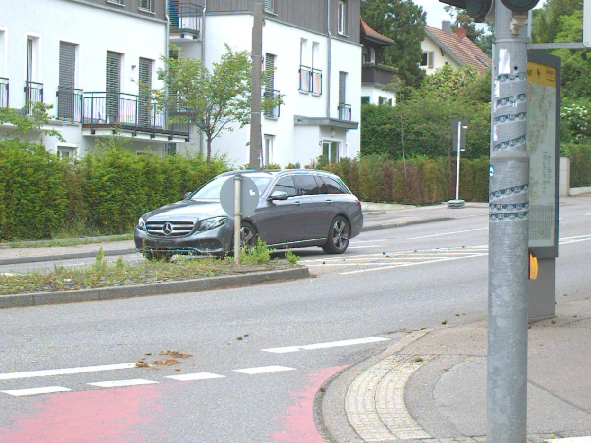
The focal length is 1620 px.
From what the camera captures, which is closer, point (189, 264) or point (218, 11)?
point (189, 264)

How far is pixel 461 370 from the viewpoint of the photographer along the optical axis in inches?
493

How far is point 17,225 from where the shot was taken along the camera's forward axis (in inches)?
1309

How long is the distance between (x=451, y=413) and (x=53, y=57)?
3732 cm

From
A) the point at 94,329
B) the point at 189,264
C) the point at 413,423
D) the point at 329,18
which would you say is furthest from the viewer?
the point at 329,18

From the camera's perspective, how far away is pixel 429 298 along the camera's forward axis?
1942 centimetres

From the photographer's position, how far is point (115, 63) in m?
49.8

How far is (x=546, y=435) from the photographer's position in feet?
31.2

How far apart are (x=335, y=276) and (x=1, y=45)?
23373 millimetres

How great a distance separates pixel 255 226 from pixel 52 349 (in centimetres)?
1200

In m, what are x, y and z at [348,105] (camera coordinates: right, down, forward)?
(2.18, -4.73, 66.78)

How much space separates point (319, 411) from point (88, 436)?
5.96ft

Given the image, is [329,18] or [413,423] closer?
[413,423]

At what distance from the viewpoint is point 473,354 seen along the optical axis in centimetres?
1339

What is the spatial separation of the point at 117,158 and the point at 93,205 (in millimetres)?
5984

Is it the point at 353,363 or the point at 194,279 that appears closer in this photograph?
the point at 353,363

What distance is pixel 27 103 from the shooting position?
4525 centimetres

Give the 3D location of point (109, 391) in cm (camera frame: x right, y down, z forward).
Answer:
(-130, 118, 1131)

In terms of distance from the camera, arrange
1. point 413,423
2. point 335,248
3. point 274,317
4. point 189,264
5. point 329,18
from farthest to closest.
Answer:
point 329,18, point 335,248, point 189,264, point 274,317, point 413,423

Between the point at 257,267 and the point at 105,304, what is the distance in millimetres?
4154

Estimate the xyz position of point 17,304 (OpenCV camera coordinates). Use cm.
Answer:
(-297, 88, 1730)

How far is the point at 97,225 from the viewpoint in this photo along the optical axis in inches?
1400

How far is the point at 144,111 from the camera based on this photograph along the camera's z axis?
169 ft
